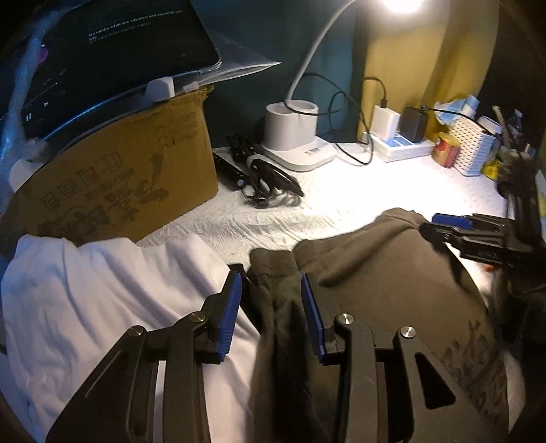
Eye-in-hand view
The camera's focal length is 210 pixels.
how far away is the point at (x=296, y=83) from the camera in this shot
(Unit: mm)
That's 251 mm.

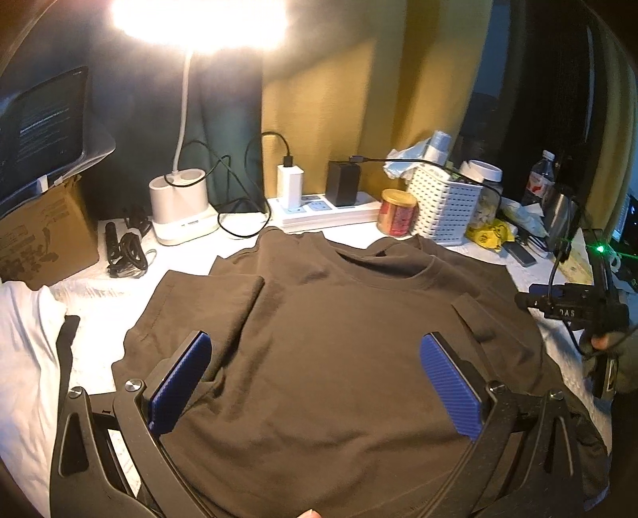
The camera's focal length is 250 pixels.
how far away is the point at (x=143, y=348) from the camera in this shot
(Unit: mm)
That's 169 mm.

